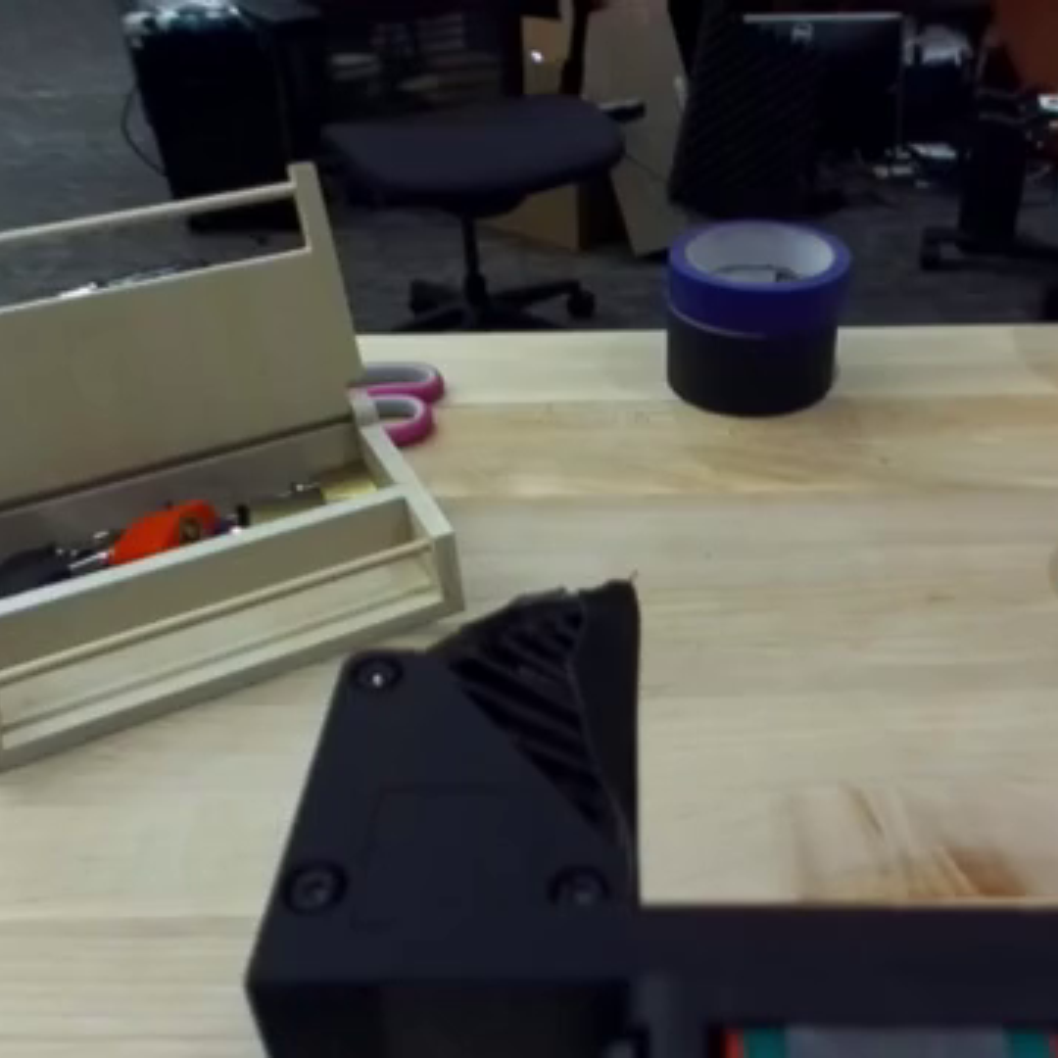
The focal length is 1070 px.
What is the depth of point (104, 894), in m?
0.344
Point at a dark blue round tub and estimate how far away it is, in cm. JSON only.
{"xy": [756, 312], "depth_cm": 54.1}
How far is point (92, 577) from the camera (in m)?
0.407
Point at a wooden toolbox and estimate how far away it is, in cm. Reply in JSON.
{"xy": [151, 504], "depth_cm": 46.9}
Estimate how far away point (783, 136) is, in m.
2.856
